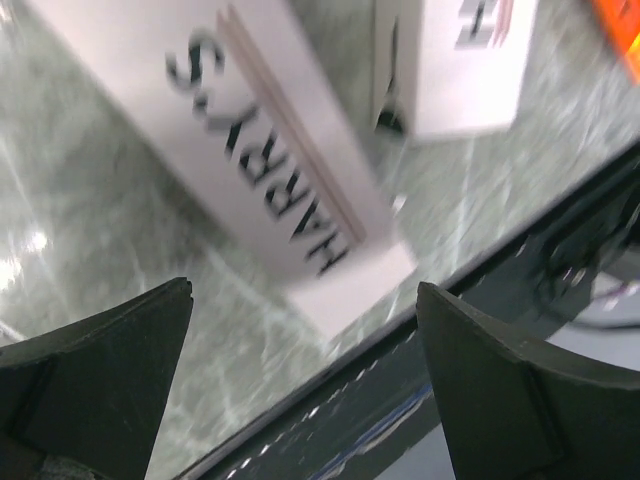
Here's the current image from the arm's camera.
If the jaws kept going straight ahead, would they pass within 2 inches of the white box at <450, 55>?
nope

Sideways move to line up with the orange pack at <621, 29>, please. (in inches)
6.3 inches to the right

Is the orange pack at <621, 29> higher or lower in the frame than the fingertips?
higher

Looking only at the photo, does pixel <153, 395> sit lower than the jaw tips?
yep

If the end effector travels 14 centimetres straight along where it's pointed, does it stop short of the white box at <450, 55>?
nope

